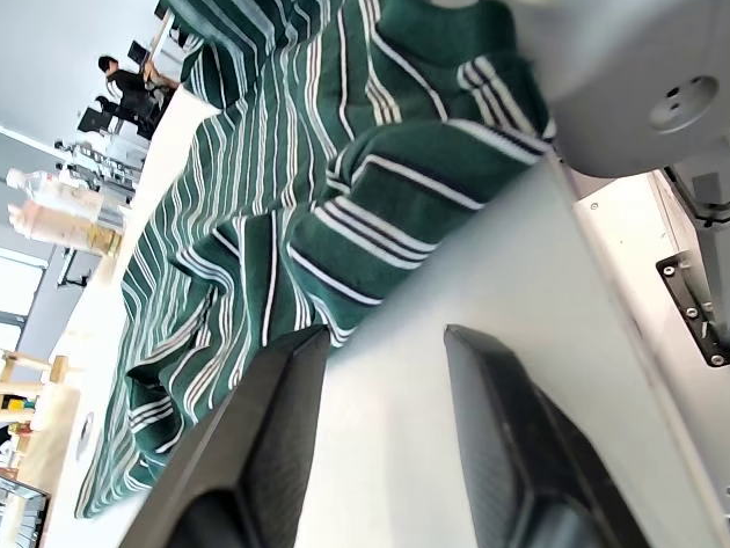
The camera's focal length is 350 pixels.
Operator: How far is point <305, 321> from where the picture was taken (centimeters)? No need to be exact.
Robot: about 14 cm
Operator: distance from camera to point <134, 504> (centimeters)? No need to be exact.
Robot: about 22 cm
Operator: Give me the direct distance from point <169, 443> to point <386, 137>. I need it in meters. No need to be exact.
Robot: about 0.21 m
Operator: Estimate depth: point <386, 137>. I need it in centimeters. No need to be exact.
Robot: about 10 cm
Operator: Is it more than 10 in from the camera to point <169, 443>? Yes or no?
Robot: no
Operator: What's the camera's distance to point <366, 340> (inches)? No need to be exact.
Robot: about 5 in
